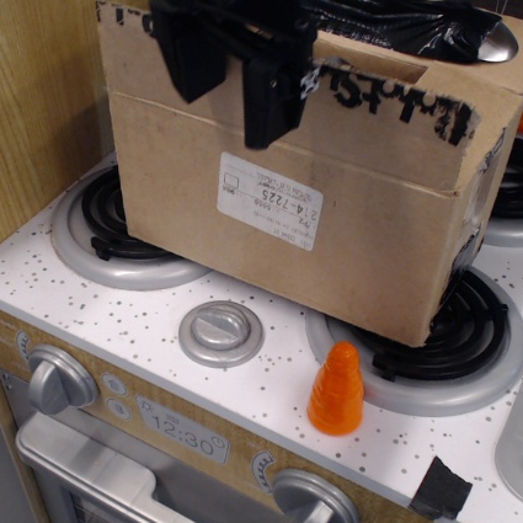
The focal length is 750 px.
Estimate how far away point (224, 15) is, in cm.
30.1
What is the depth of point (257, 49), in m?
0.311
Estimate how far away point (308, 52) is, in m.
0.309
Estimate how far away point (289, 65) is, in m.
0.303
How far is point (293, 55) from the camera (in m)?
0.296
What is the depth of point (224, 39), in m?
0.323
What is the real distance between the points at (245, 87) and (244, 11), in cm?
3.1
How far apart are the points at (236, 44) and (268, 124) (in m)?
0.036
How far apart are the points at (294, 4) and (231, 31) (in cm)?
3.4
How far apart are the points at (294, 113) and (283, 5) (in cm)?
5.4
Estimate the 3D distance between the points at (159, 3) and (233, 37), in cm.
4.1
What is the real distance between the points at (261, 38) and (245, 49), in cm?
0.8
